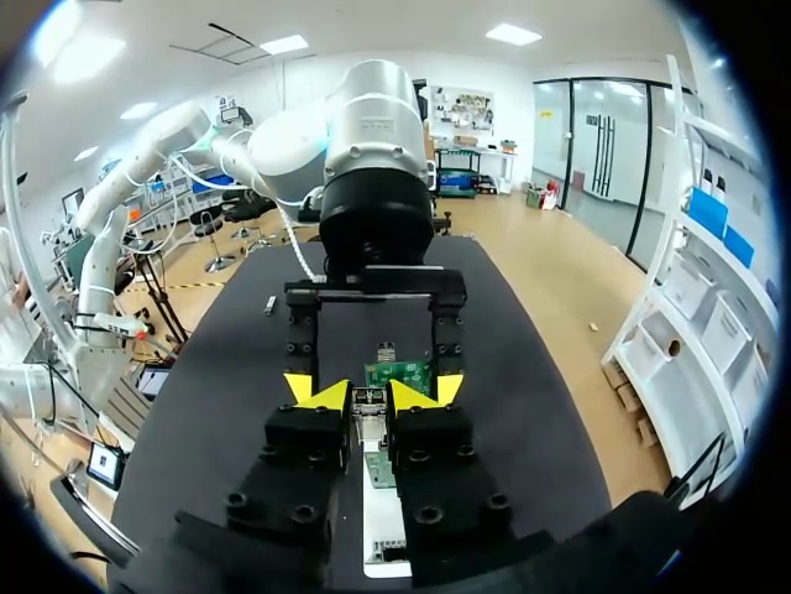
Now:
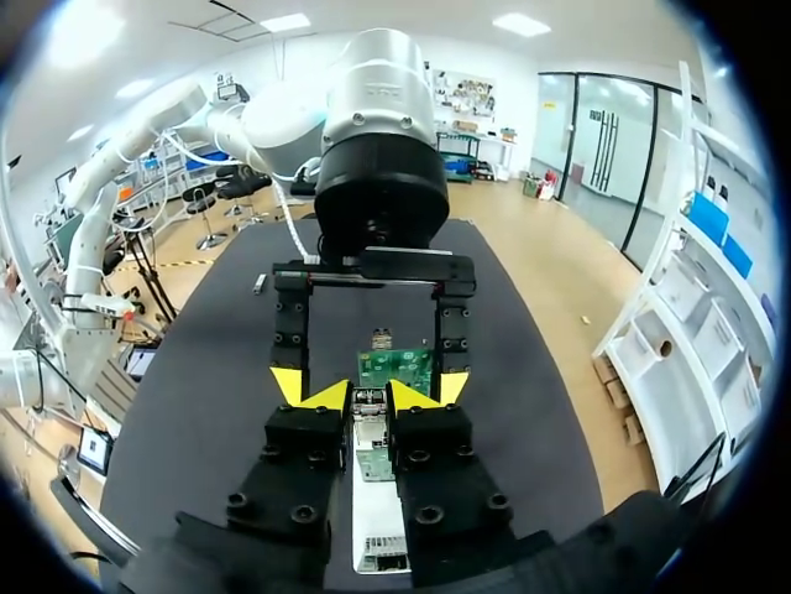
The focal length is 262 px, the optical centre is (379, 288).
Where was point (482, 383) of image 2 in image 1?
[483, 387]
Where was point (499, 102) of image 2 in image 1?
[497, 114]
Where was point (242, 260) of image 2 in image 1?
[252, 282]
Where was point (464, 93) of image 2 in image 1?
[462, 108]
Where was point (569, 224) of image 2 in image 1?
[572, 232]
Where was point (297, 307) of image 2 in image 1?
[306, 320]
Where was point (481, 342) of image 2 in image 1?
[481, 349]
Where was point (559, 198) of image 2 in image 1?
[562, 207]
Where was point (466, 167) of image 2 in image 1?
[469, 182]
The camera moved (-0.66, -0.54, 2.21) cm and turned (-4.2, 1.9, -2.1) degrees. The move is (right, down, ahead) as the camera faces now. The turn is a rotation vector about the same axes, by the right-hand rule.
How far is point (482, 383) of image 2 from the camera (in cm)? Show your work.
Match in image 1: (483, 387)
Lens distortion: too large to triangulate
Depth by eye ≈ 31.8 cm
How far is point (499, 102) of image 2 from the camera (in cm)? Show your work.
Match in image 1: (497, 114)
Lens distortion: too large to triangulate
Depth by eye ≈ 313.9 cm
